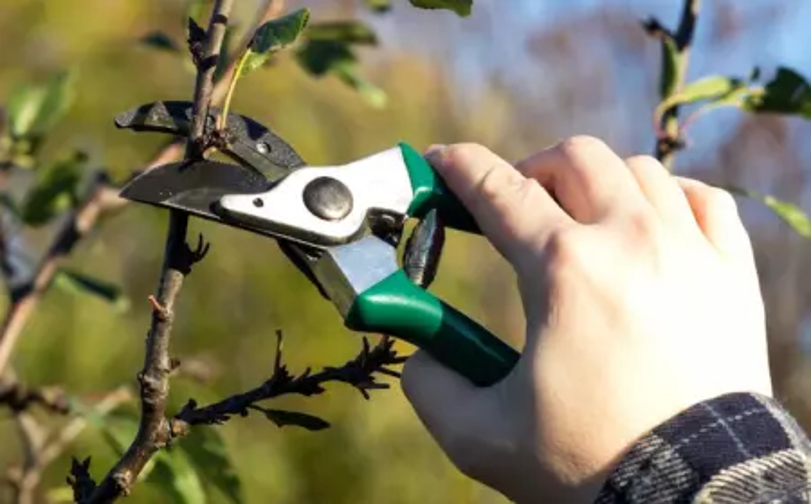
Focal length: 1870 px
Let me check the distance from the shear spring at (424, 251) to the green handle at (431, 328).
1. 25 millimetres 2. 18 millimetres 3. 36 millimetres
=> 3
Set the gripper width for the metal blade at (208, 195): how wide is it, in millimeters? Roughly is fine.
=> 21 millimetres
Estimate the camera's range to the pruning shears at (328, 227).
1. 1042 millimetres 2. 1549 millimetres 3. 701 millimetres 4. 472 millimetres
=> 3
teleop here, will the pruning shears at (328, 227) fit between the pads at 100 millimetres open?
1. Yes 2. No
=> 1
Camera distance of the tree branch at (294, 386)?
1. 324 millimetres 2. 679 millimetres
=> 2
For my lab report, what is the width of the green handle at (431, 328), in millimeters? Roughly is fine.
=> 18 millimetres
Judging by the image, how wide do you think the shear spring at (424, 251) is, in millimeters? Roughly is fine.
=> 13 millimetres
